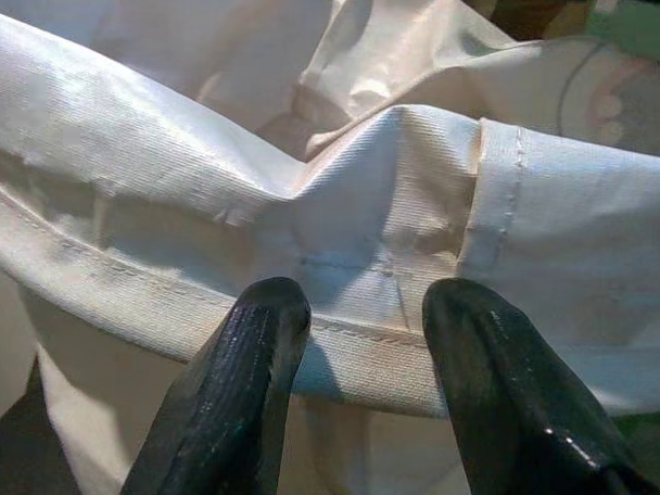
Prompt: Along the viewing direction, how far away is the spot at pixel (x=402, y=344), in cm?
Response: about 10.8 cm

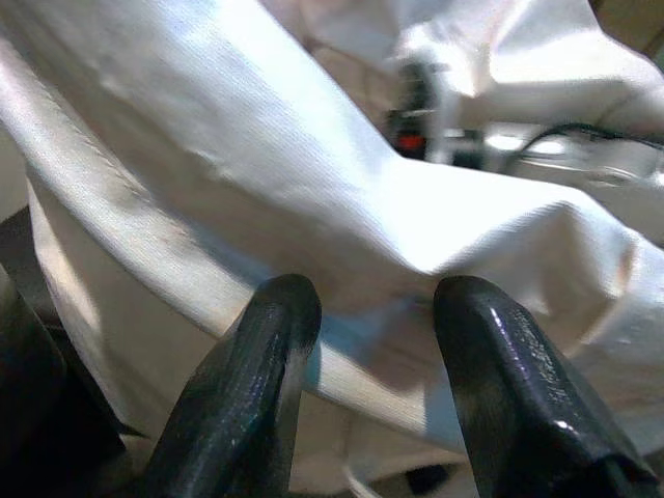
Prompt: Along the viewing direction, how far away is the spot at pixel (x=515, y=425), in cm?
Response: about 6.4 cm

